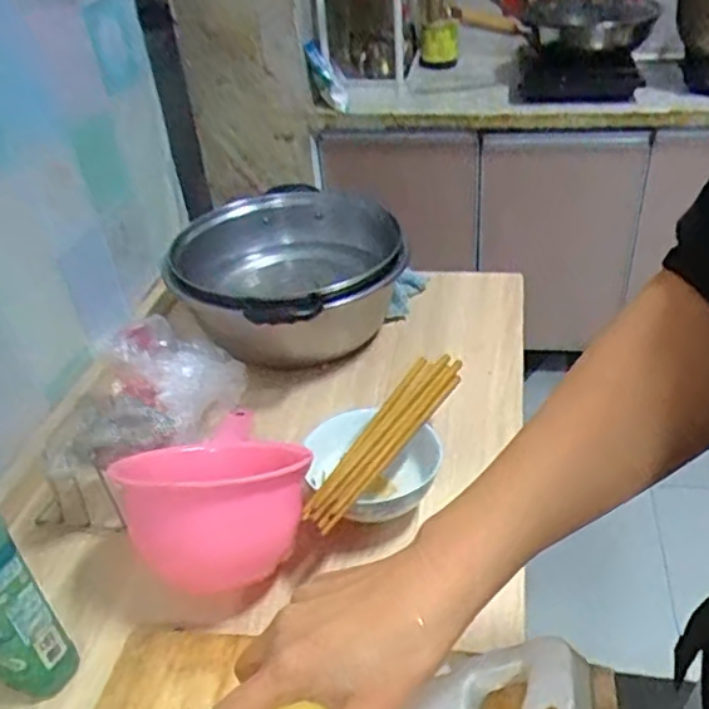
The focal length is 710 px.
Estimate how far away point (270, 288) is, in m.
0.805
